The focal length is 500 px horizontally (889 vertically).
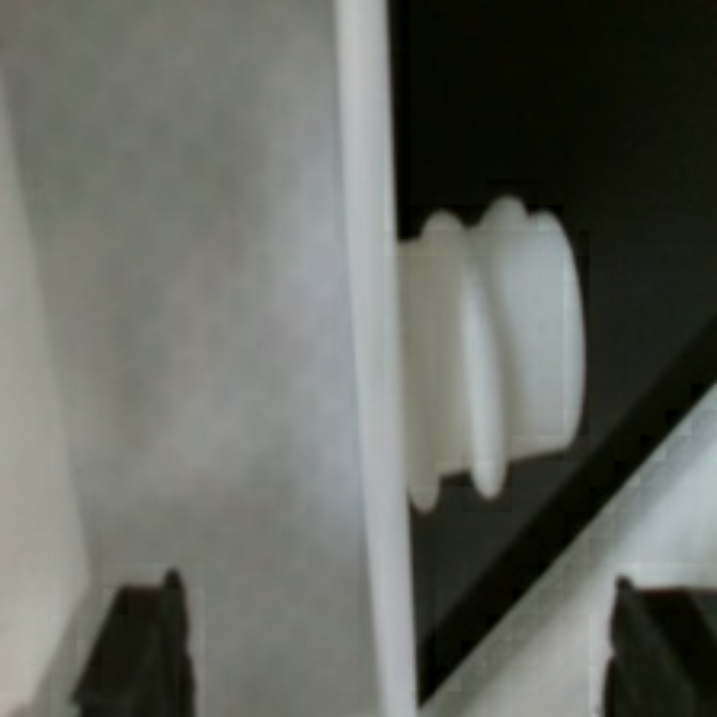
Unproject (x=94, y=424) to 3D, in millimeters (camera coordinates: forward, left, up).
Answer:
(100, 53, -8)

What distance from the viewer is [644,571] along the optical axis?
0.352ft

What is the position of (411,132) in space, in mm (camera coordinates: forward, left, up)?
(97, -9, 24)

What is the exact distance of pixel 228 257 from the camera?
9.7 cm

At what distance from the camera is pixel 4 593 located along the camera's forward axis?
105 mm

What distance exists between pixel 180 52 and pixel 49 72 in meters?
0.023

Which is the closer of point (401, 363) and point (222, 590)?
point (401, 363)

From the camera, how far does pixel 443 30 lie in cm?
9.4

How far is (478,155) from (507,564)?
5.4cm

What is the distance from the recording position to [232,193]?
0.095 meters

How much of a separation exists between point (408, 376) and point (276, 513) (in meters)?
0.048

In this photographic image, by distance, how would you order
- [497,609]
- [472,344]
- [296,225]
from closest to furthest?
[472,344] → [296,225] → [497,609]

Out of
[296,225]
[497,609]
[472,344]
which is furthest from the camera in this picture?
[497,609]

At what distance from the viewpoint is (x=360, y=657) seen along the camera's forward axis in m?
0.116

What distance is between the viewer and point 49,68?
0.289ft

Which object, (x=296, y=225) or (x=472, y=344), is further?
(x=296, y=225)

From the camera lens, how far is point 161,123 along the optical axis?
9.1 centimetres

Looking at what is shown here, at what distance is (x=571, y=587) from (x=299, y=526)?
0.059m

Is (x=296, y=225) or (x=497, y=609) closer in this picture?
(x=296, y=225)

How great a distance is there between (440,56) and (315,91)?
2.4 centimetres

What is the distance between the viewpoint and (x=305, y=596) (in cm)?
11.2

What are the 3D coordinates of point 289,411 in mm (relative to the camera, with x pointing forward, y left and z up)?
(104, 15, -7)

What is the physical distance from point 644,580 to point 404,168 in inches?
2.78
